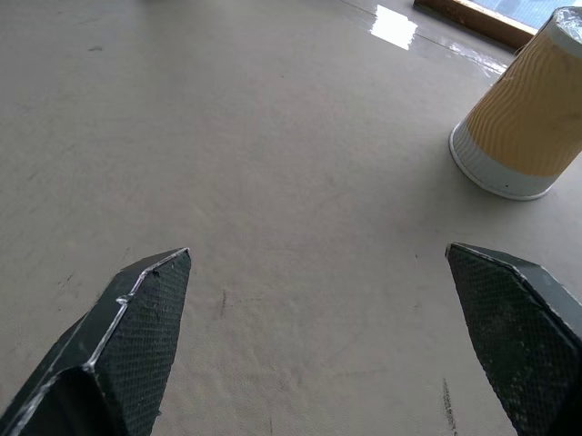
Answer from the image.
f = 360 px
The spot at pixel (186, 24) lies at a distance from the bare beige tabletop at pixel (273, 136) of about 140 mm.
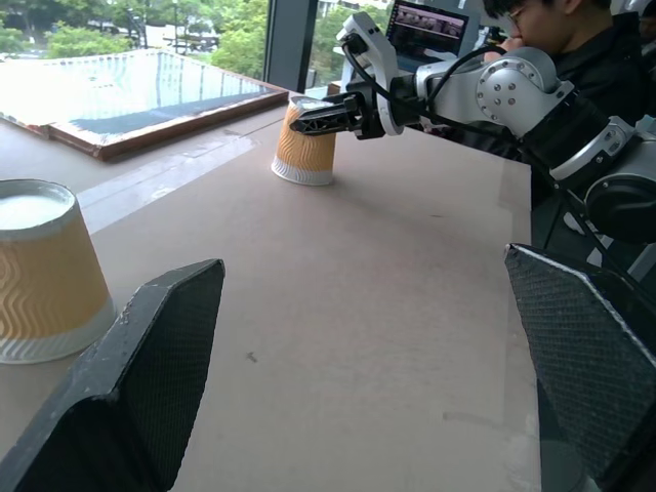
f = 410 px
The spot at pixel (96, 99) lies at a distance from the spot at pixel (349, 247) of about 422 mm.
